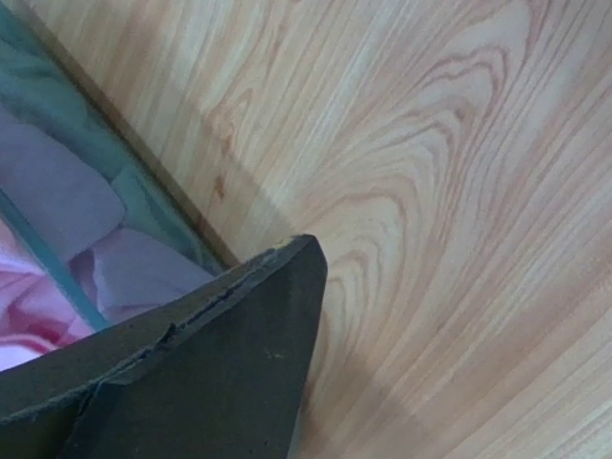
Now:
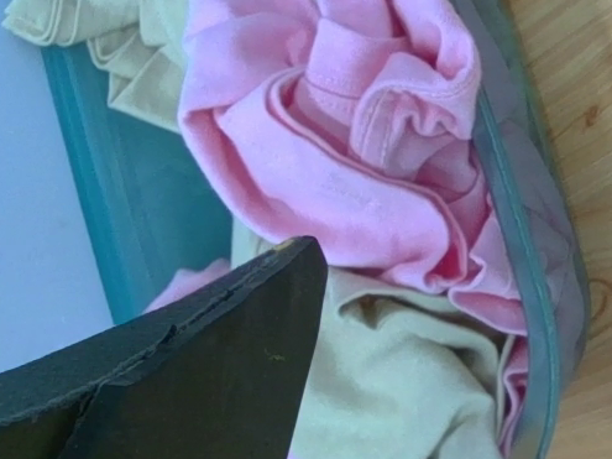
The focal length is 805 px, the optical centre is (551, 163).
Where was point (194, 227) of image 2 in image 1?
out of view
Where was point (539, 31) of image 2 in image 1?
[151, 128]
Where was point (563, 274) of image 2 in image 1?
hidden
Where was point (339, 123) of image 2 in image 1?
out of view
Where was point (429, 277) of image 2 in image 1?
hidden
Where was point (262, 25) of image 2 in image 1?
out of view
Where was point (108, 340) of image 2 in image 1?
on the gripper
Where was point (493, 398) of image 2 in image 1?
out of view
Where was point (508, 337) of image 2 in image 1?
hidden
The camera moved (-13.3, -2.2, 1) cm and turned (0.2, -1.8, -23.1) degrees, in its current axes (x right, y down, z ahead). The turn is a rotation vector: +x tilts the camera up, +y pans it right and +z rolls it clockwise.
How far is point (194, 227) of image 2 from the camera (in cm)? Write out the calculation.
Same point in image 1: out of view, so can't triangulate
Depth by eye ≈ 40.2 cm
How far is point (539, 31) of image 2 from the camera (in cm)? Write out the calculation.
Same point in image 1: (151, 128)
Lens distortion: small
Corrected for the turn = (151, 128) rotated by (-0.2, 1.8, 23.1) degrees = (226, -16)
Shift in x = 226 - 539 = -313 px
Pixels from centre = 226 - 551 = -325 px
Depth = (focal length × move right - pixels from centre × move ahead) / shift = (805 × (-13.3) - (-325) × 1) / (-313) = (-10706.5 - (-325)) / (-313) = -10381.5 / (-313) = 33.2 cm
